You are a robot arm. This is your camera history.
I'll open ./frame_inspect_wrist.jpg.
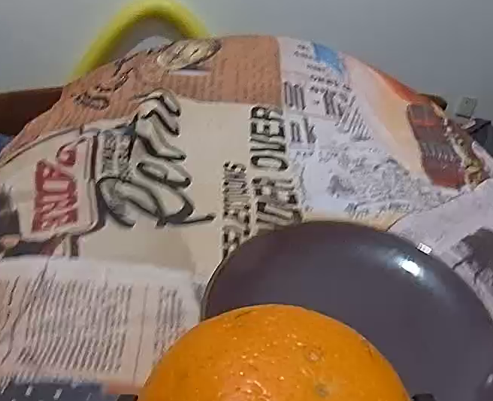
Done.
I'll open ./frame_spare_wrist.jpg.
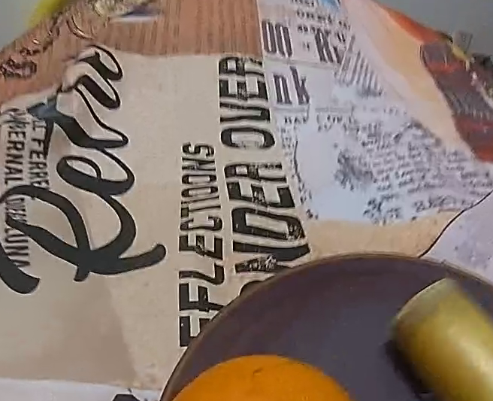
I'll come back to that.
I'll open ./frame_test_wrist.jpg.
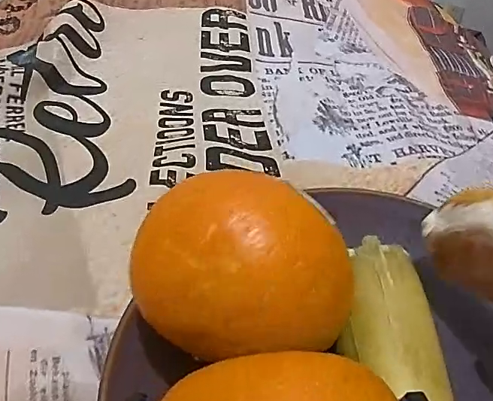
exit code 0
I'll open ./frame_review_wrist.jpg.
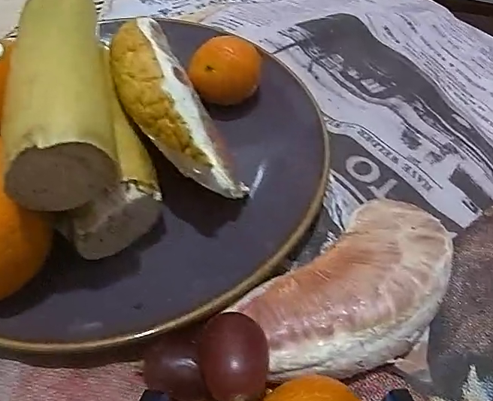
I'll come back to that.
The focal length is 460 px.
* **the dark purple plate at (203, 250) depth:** 168 mm.
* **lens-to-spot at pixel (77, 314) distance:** 143 mm.
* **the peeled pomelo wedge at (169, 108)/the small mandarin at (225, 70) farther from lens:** The small mandarin.
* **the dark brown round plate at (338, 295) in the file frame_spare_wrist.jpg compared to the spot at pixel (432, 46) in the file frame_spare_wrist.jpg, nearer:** The dark brown round plate at (338, 295) in the file frame_spare_wrist.jpg.
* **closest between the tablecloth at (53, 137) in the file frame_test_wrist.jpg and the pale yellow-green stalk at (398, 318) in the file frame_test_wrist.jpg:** The pale yellow-green stalk.
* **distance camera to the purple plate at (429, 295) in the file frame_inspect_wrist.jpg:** 300 mm.
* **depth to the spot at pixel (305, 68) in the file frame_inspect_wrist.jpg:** 674 mm.
